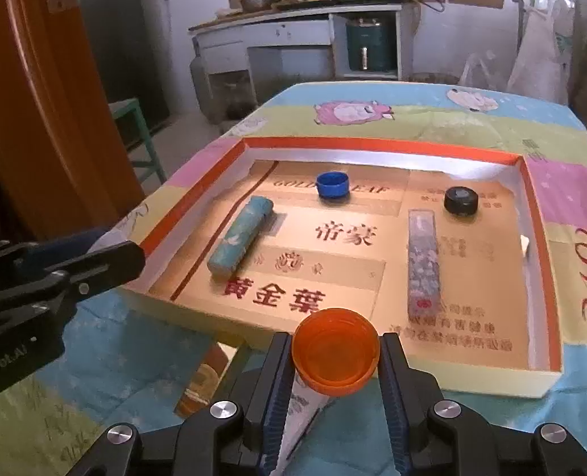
Question: Find an orange translucent plastic cap. Give the pixel, then the depth in inches. Return JSON.
Answer: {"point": [335, 358], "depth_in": 4}

Question: So how far is the surface at (376, 437) from the surface at (543, 196)? [inches] Roughly is fine. Return JSON.
Answer: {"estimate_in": 11}

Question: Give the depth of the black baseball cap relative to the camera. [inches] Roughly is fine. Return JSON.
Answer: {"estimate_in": null}

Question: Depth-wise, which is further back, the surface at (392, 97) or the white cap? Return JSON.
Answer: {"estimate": null}

